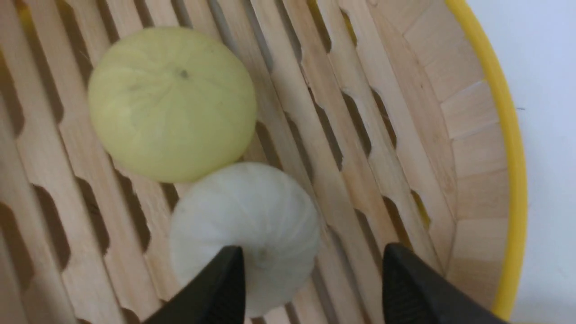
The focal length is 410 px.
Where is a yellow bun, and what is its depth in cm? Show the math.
Location: (173, 96)
Edges: (99, 137), (245, 68)
Span in the image = sqrt((245 - 99)^2 + (137 - 68)^2) = 161 px
Real span ≈ 6.1 cm
Depth = focal length * real span / span in the image = 410 * 6.1 / 161 = 15.5 cm
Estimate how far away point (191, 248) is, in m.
0.141
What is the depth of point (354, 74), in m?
0.199
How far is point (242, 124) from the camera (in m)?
0.162
